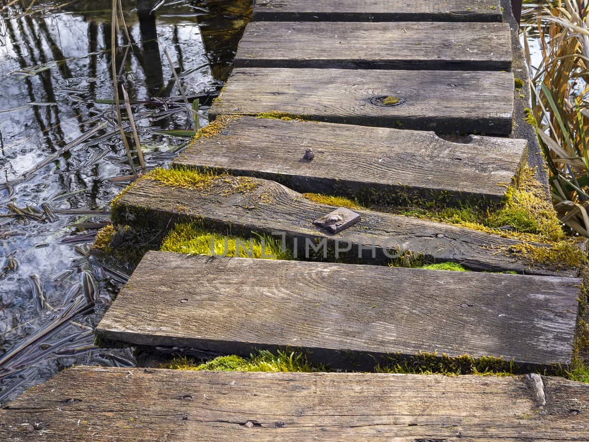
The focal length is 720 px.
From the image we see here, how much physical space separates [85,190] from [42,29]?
2.27 m

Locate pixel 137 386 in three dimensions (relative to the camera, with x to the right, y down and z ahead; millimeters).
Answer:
(-363, 385, 1679)

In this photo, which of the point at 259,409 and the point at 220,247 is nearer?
the point at 259,409

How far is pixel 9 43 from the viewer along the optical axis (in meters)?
5.37

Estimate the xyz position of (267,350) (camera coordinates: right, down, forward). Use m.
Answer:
(-0.07, 0.32, 1.77)

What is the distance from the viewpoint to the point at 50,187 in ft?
12.5

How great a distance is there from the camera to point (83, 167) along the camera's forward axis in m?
3.97

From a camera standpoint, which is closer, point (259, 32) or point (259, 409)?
point (259, 409)

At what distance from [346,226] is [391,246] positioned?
0.50 ft

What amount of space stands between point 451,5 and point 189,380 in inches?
102

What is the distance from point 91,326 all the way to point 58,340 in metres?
0.13

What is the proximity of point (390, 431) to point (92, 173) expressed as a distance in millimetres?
2825

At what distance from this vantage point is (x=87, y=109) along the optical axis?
14.7ft

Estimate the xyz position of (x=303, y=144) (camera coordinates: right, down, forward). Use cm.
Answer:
(3, -27, 256)

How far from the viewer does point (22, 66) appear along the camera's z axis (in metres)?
5.00

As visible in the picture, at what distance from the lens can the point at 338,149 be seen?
252 centimetres

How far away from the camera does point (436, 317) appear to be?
5.90 ft

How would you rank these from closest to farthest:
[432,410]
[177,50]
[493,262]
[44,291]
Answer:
[432,410], [493,262], [44,291], [177,50]

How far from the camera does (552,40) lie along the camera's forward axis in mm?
3601

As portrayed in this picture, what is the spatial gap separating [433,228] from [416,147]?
46 centimetres

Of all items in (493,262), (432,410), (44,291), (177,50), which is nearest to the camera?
(432,410)

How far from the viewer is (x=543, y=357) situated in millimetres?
1659
